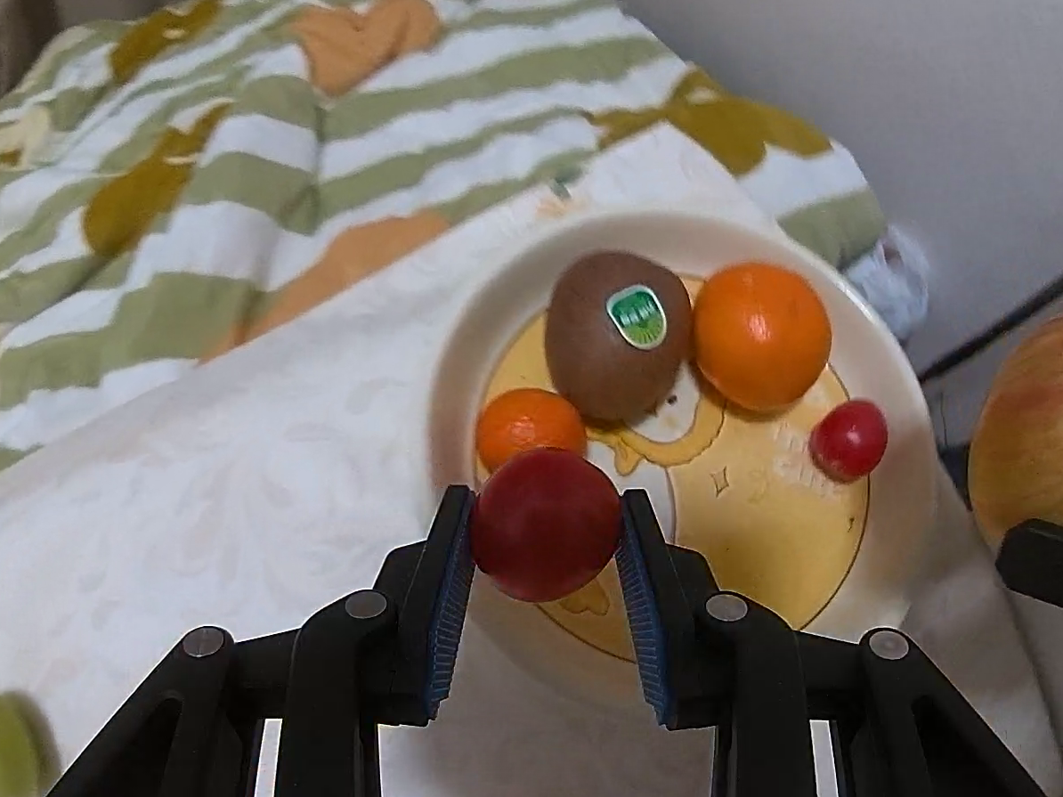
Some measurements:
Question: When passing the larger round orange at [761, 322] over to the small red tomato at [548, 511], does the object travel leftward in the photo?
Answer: Yes

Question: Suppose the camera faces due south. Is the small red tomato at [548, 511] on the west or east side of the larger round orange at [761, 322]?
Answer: East

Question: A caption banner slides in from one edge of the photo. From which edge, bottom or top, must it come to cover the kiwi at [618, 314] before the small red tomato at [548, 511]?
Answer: Top

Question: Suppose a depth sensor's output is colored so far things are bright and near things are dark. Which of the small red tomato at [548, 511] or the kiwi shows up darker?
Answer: The small red tomato

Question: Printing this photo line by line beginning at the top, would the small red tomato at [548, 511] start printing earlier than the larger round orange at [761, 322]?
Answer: No

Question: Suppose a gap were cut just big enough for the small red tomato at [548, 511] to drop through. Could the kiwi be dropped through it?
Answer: No

